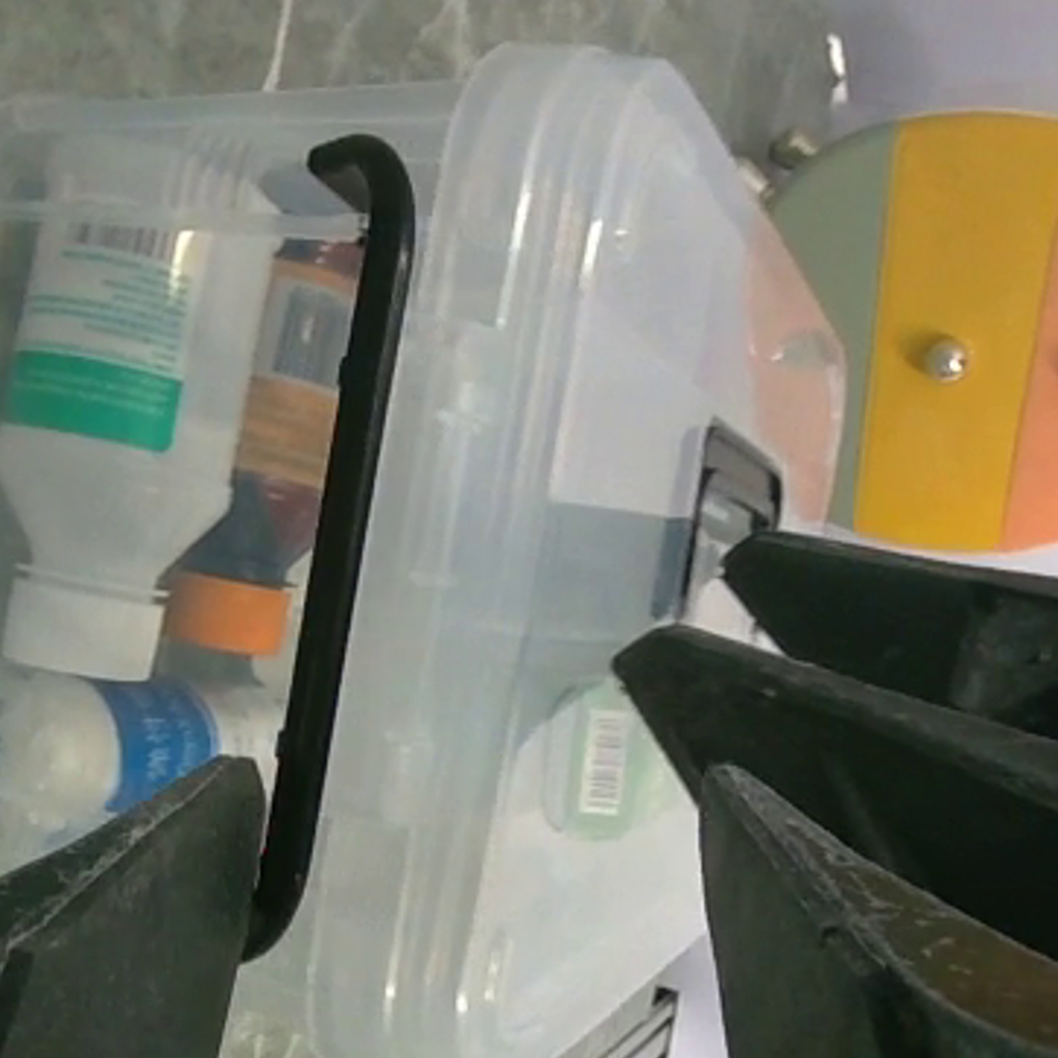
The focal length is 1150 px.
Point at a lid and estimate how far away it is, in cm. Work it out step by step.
Location: (62, 629)
Edges: (6, 614), (155, 644)
Size in the image = sqrt((155 - 6)^2 + (644 - 614)^2) = 152 px
True size: about 2.8 cm
Depth = focal length * true size / size in the image = 1150 * 2.8 / 152 = 21.2 cm
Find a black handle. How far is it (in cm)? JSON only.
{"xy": [381, 170], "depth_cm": 14.8}
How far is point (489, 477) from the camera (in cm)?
15.6
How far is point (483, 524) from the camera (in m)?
0.157
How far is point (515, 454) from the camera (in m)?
0.157
